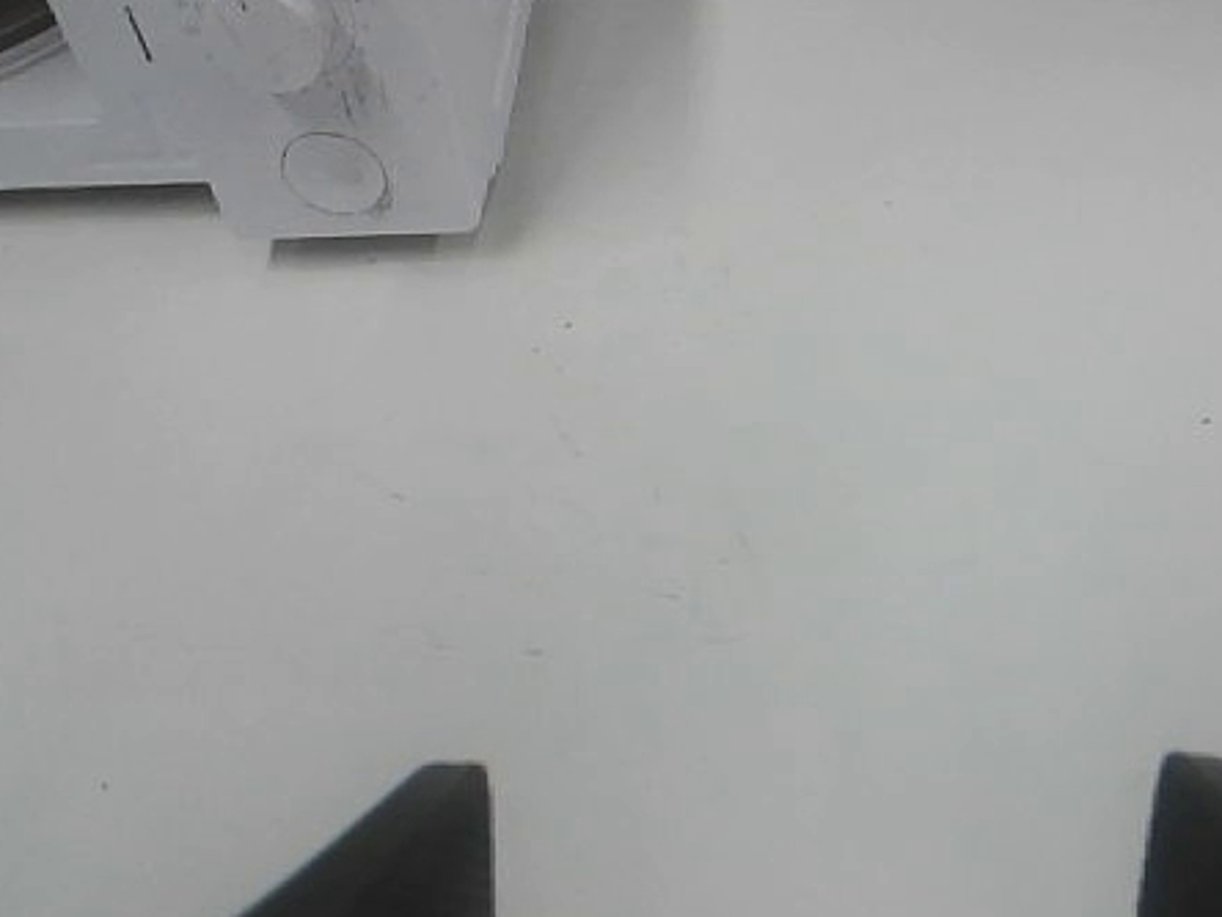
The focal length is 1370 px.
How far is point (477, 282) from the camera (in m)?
0.524
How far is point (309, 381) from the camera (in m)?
0.492
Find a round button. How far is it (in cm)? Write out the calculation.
Position in the image: (331, 169)
Edge pixels: (282, 173), (386, 173)
Span in pixels = 386 - 282 = 104 px
Real span ~ 3.6 cm
Distance from the camera = focal length * real span / span in pixels = 1370 * 3.6 / 104 = 47.4 cm
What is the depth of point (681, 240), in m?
0.537
